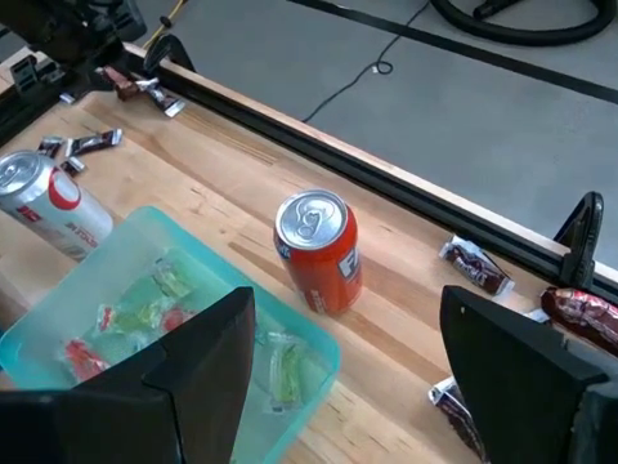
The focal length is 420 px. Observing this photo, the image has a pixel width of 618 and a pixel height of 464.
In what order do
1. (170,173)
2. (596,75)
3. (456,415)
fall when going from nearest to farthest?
(456,415)
(170,173)
(596,75)

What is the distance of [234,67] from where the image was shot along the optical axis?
1.96 metres

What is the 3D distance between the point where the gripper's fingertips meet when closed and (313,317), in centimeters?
29.8

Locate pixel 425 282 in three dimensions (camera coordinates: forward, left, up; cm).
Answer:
(40.2, -11.3, -4.9)

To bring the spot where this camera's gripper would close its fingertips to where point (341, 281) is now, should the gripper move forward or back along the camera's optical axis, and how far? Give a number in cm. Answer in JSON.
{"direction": "forward", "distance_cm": 23.3}

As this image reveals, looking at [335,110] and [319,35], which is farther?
[319,35]

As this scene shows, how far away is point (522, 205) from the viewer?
1367 mm

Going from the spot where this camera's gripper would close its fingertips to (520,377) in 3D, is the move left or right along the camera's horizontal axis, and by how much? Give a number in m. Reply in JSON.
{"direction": "right", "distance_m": 0.024}

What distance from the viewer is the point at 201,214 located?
487mm

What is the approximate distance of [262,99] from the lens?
180.9cm

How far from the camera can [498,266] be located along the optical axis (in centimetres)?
39.3

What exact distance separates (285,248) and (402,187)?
0.19 meters

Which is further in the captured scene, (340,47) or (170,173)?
(340,47)

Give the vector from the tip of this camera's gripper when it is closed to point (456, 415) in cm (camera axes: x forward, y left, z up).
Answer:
(22.1, -10.6, -12.9)

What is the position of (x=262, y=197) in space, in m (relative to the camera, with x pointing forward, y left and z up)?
(0.485, 0.054, 0.040)

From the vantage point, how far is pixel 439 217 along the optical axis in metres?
0.42

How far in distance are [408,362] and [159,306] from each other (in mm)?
250

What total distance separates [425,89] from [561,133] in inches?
21.14

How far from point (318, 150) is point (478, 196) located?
1074mm

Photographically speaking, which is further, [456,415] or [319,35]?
[319,35]

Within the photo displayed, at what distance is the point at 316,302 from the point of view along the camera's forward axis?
37.2cm

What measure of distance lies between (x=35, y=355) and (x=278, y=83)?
5.460 ft

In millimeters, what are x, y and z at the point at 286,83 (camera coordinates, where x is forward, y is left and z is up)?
(1850, 99, 661)

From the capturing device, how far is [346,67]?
183.6 centimetres

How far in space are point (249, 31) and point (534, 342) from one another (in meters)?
2.28

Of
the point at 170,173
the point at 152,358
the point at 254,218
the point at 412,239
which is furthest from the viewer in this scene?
the point at 170,173

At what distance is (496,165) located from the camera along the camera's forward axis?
1.46m
